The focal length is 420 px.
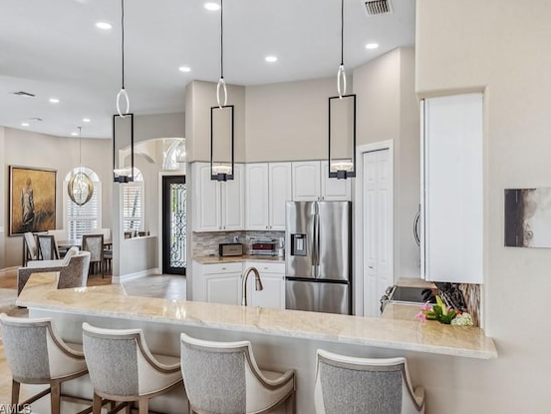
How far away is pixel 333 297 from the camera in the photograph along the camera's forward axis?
17.6 ft

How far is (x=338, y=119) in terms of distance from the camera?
18.8ft

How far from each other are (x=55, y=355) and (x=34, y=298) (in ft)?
1.99

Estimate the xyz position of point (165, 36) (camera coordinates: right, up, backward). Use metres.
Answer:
(-1.14, 1.77, -4.41)

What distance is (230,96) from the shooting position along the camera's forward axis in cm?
620

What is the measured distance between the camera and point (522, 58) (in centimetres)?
189

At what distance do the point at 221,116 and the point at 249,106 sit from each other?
460 mm

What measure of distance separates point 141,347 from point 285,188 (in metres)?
4.03

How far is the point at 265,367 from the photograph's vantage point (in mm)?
2436

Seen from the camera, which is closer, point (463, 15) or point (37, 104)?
point (463, 15)

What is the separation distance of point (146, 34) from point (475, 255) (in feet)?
12.6

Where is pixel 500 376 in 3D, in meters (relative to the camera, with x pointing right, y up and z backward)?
(1.04, -0.78, -1.94)

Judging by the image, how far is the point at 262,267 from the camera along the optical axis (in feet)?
19.0

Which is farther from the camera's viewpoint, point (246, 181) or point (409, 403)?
point (246, 181)

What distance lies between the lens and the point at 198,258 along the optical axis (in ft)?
19.5

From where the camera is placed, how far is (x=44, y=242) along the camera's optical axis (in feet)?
30.5

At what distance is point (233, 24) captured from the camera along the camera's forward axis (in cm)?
410

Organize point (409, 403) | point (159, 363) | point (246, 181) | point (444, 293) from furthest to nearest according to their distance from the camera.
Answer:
point (246, 181) → point (444, 293) → point (159, 363) → point (409, 403)

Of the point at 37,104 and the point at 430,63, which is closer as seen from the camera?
the point at 430,63

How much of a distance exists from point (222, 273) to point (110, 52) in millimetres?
3069

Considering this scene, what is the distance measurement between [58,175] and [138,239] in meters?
3.37

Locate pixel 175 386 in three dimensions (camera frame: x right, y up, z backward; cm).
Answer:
(-59, -106, -249)

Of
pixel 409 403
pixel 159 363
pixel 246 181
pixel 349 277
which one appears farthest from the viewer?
pixel 246 181
